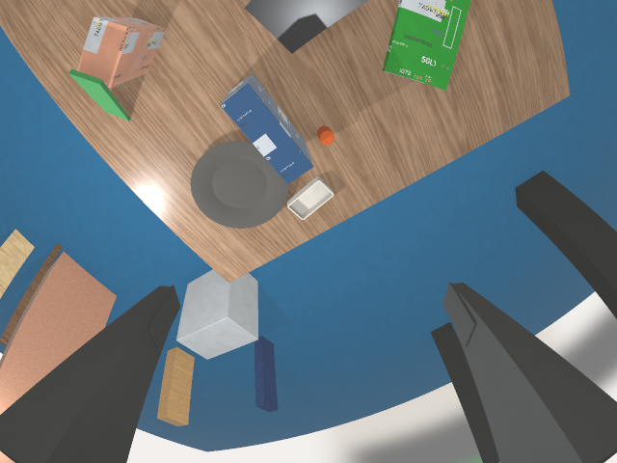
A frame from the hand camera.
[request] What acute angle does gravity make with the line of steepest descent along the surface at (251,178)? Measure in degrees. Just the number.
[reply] 90
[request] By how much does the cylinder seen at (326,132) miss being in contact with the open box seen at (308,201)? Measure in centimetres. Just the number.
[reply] 7.8
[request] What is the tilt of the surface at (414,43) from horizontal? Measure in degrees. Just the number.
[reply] 0
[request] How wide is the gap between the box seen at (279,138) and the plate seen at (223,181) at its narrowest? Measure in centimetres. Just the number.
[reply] 0.7
